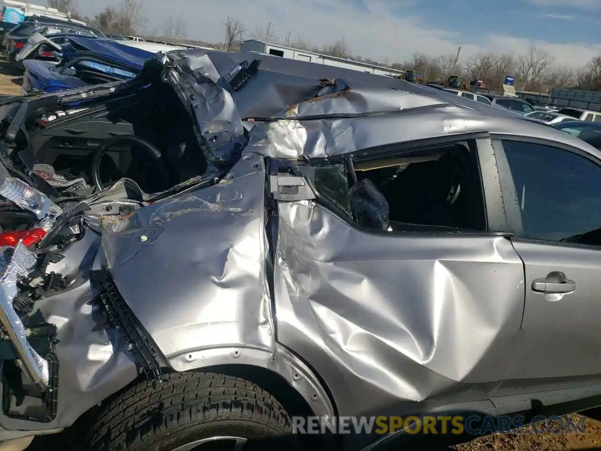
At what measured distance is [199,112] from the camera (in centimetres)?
262

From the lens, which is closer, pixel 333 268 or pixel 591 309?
pixel 333 268

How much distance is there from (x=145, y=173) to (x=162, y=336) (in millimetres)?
2288

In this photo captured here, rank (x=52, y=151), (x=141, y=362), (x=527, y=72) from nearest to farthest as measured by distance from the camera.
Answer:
(x=141, y=362), (x=52, y=151), (x=527, y=72)

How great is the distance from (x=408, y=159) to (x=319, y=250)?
753mm

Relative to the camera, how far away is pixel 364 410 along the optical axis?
189cm

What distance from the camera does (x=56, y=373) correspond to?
5.08 feet

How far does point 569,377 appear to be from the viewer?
2379mm

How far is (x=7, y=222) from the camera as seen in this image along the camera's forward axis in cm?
209

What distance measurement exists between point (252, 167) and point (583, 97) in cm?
4700

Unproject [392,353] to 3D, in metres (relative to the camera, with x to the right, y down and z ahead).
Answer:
(0.38, 0.53, 1.86)

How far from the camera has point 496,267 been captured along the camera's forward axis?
2.01 metres

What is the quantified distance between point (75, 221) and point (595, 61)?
71465 mm

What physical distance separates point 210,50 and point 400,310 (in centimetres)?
225

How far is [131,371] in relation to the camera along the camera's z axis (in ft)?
5.16

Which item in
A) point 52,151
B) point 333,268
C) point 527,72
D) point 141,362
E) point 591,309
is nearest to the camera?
point 141,362

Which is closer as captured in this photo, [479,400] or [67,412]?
[67,412]

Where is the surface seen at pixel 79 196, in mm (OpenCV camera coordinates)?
(-1210, -158, 2449)

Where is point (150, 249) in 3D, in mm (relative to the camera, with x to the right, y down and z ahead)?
(-574, 93, 1716)

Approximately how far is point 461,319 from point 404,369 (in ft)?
1.11

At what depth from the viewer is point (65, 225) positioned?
74.2 inches

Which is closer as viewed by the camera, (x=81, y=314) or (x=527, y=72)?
(x=81, y=314)

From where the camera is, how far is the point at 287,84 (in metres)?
2.58
